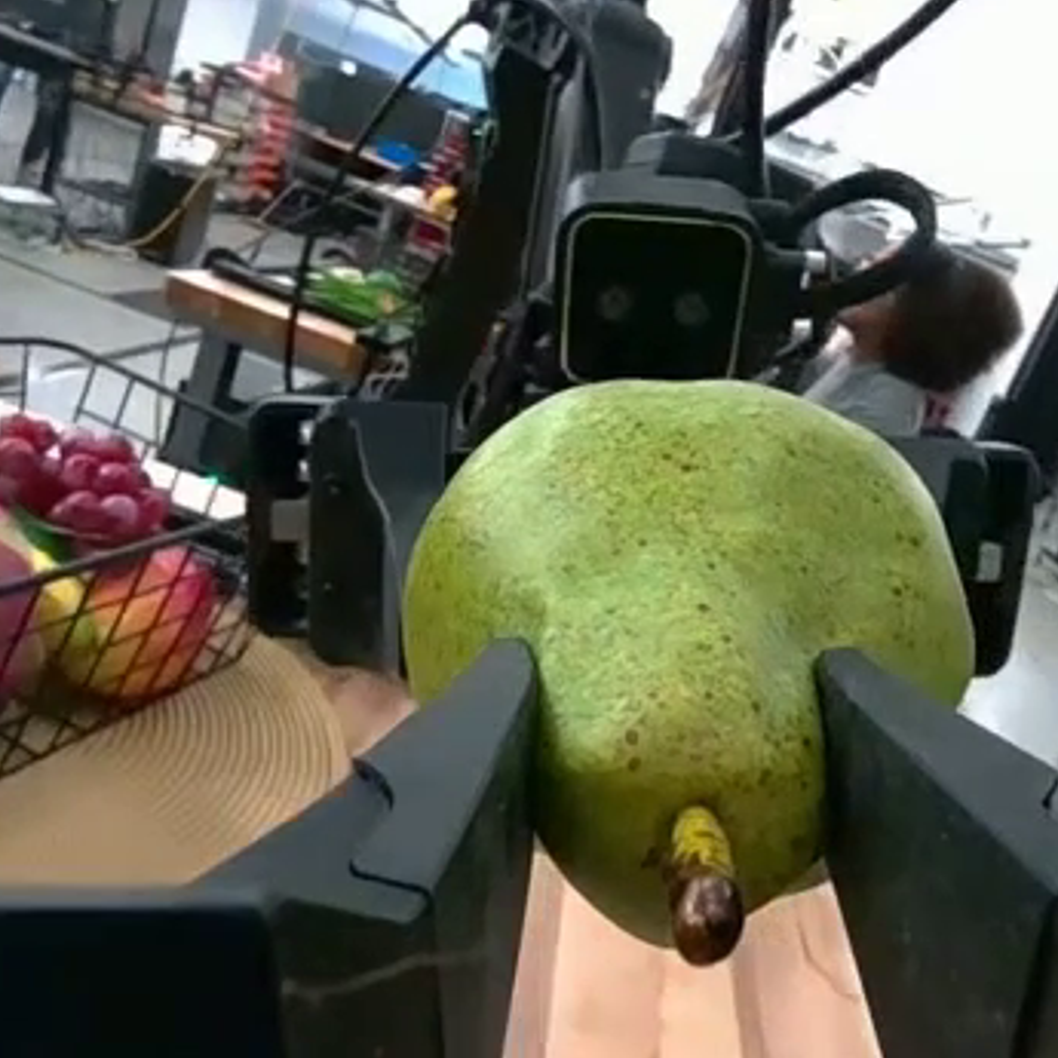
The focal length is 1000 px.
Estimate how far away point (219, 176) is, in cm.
507.5
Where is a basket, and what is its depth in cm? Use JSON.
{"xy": [10, 663], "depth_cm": 35.5}
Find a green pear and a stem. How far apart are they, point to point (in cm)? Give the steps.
Green pear: at (685, 532), depth ≈ 11.3 cm
Stem: at (703, 897), depth ≈ 8.5 cm
Difference across the image ≈ 3.1 cm
Depth difference = 11.3 - 8.5 = 2.8 cm
Distance = √(difference across the image² + depth difference²) = √(3.1² + 2.8²) = 4.2 cm
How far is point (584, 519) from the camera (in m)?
0.115
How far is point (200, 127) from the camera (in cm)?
498.2
